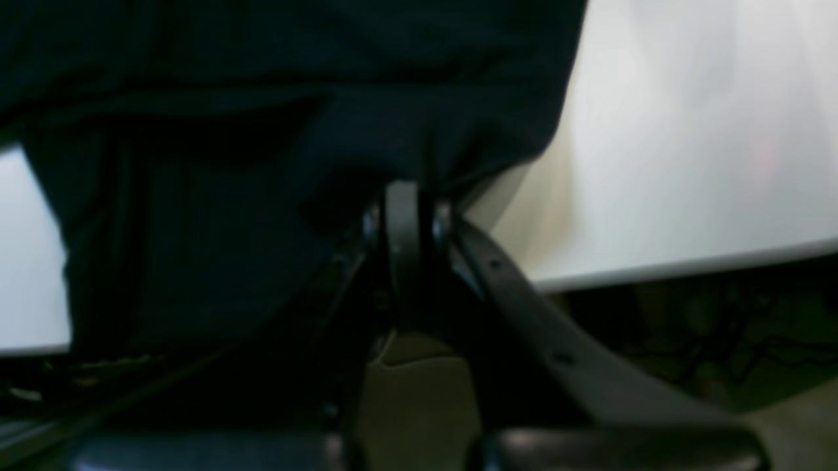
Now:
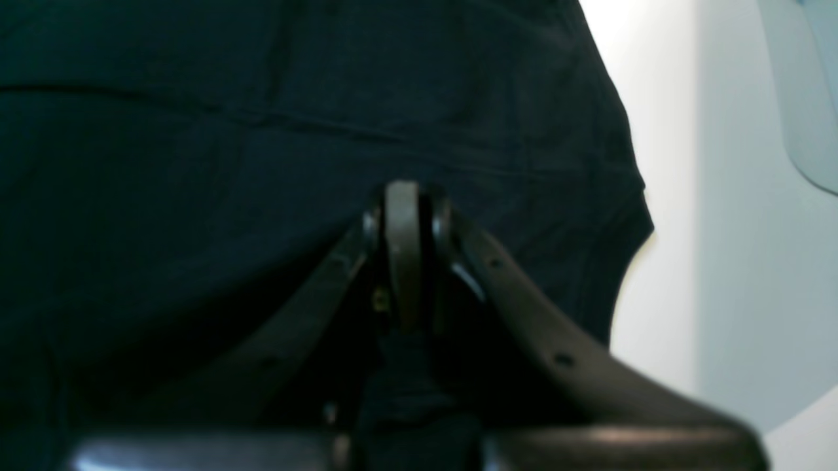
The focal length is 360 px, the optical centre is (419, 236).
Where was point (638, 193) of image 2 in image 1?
out of view
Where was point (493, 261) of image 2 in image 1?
on the gripper
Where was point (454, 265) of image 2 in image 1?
on the gripper
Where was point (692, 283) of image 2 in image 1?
out of view
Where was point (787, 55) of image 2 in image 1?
out of view
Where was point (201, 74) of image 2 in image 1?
out of view
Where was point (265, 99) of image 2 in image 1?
out of view
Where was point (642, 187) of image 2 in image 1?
out of view
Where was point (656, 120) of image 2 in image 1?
out of view
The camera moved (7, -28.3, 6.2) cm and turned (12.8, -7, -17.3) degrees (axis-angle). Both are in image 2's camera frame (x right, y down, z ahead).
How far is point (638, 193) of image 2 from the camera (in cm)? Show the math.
Same point in image 1: out of view, so can't triangulate
Estimated depth ≈ 22.5 cm
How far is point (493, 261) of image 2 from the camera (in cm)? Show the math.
Same point in image 1: it moves with the camera, so can't triangulate
Estimated depth ≈ 8.3 cm
